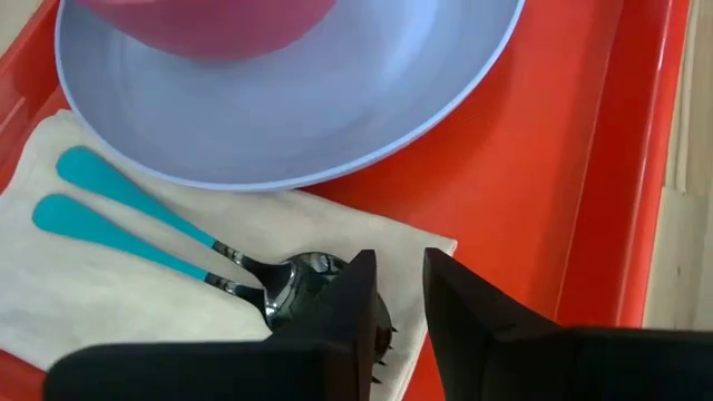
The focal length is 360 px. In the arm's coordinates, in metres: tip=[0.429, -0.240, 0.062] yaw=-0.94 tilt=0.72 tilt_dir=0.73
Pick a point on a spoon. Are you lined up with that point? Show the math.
Spoon: at (293, 280)
Going straight down, the gripper lands at: (397, 283)
Offset right in the image ≈ -0.046 m
Offset up in the image ≈ 0.003 m
Image right, in the arm's axes = (cos(yaw), sin(yaw)) = (cos(-0.94), sin(-0.94)) = (0.590, -0.808)
Image up, in the arm's axes = (-sin(yaw), cos(yaw)) = (0.808, 0.590)
Move = offset right * image right + offset up * image up = -0.046 * (0.590, -0.808) + 0.003 * (0.808, 0.590) = (-0.025, 0.039) m
Target = tip + move = (0.429, -0.240) + (-0.025, 0.039) = (0.404, -0.201) m
Length of the move = sqrt((-0.025)^2 + 0.039^2) = 0.046 m
Lined up (within 0.02 m)? 0.046 >= 0.02, so no
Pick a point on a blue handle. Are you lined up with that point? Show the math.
Blue handle: at (85, 170)
Going straight down, the gripper lands at: (397, 283)
Offset right in the image ≈ -0.165 m
Offset up in the image ≈ 0.061 m
Image right, in the arm's axes = (cos(yaw), sin(yaw)) = (cos(-0.94), sin(-0.94)) = (0.590, -0.808)
Image up, in the arm's axes = (-sin(yaw), cos(yaw)) = (0.808, 0.590)
Move = offset right * image right + offset up * image up = -0.165 * (0.590, -0.808) + 0.061 * (0.808, 0.590) = (-0.048, 0.169) m
Target = tip + move = (0.429, -0.240) + (-0.048, 0.169) = (0.381, -0.071) m
Length of the move = sqrt((-0.048)^2 + 0.169^2) = 0.176 m
Lined up (within 0.02 m)? 0.176 >= 0.02, so no
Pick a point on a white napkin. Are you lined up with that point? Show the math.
White napkin: at (87, 295)
Going straight down, the gripper lands at: (397, 283)
Offset right in the image ≈ -0.148 m
Offset up in the image ≈ -0.003 m
Image right, in the arm's axes = (cos(yaw), sin(yaw)) = (cos(-0.94), sin(-0.94)) = (0.590, -0.808)
Image up, in the arm's axes = (-sin(yaw), cos(yaw)) = (0.808, 0.590)
Move = offset right * image right + offset up * image up = -0.148 * (0.590, -0.808) + (-0.003) * (0.808, 0.590) = (-0.090, 0.118) m
Target = tip + move = (0.429, -0.240) + (-0.090, 0.118) = (0.339, -0.122) m
Length of the move = sqrt((-0.090)^2 + 0.118^2) = 0.148 m
Lined up (within 0.02 m)? 0.148 >= 0.02, so no
